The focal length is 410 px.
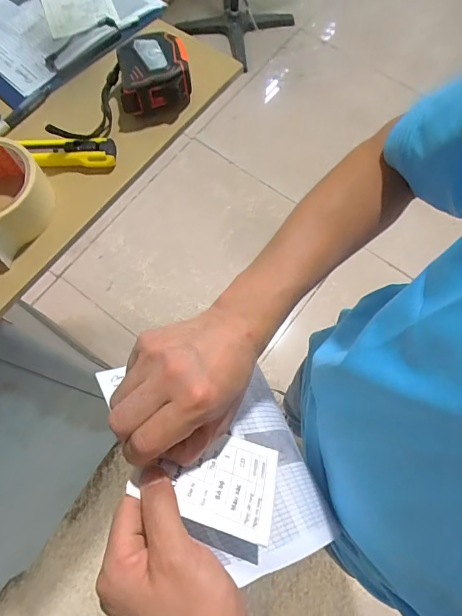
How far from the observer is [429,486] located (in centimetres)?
27.4

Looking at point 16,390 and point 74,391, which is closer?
point 16,390

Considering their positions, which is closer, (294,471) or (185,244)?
(294,471)

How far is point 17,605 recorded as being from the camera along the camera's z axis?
45.22 inches

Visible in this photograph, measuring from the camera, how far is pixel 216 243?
155.4cm

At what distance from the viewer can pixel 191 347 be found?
283 mm

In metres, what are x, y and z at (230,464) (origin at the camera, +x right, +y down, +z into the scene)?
(0.000, 0.123, 0.323)

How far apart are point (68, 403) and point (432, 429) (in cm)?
71.4

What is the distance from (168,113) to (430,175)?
0.277 metres

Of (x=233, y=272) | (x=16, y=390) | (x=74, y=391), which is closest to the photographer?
(x=16, y=390)

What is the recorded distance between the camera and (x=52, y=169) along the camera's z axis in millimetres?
419

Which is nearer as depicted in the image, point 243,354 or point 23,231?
point 243,354

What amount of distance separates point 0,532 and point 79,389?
72.2 cm

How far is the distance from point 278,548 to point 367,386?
0.152 m

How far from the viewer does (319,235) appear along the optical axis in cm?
35.6

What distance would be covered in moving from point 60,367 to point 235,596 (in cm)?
53.9

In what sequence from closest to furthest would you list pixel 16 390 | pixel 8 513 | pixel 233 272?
1. pixel 16 390
2. pixel 8 513
3. pixel 233 272

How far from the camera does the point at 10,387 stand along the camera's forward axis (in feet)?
1.878

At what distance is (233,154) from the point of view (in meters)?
1.877

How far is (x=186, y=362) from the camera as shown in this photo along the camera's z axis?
270 mm

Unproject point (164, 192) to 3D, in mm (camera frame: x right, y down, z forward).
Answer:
(-262, -453, 1604)

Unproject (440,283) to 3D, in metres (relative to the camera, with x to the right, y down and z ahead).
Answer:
(0.151, -0.018, 0.293)

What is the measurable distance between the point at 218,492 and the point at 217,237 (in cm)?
131.9
